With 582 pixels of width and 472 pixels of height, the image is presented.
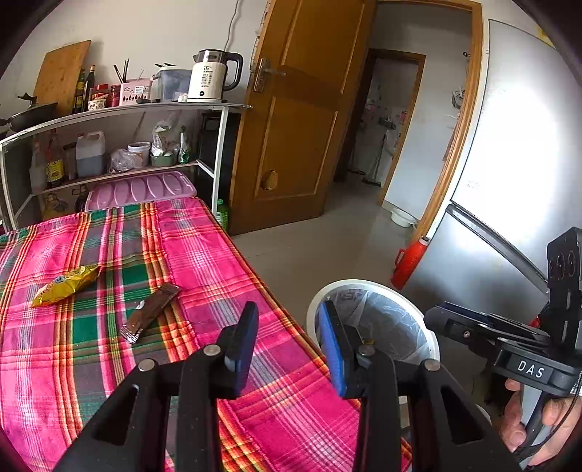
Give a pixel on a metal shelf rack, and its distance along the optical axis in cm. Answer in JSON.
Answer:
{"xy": [120, 109], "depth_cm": 48.4}

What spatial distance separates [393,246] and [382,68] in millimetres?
2682

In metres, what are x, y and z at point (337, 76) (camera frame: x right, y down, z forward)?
(0.301, -1.055, 1.031)

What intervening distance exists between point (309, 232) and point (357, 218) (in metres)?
0.674

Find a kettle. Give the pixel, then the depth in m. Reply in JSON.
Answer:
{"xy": [213, 74], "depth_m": 0.622}

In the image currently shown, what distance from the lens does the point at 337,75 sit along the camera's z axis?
102.9 cm

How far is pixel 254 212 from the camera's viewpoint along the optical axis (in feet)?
4.216

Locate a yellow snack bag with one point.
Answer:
(66, 285)

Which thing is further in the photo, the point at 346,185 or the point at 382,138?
the point at 382,138

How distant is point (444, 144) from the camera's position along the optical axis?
5.439 ft

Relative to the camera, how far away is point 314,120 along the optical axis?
1.150 m

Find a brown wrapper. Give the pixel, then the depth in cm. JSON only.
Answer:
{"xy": [151, 316], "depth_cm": 19.8}

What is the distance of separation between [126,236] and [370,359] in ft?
1.218

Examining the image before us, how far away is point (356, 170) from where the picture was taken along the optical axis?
3.142 metres

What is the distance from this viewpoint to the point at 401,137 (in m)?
2.025

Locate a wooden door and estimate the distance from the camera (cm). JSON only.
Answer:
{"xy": [291, 120], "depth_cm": 106.0}

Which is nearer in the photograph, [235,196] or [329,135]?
[235,196]

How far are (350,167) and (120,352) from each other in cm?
330.7

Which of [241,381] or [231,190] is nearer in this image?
[241,381]

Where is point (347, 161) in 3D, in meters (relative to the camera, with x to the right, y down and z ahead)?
(0.797, -1.179, 2.765)

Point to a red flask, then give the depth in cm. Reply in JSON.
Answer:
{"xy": [411, 261], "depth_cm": 106.2}

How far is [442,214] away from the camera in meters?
0.992

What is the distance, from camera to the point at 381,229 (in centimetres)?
189.0
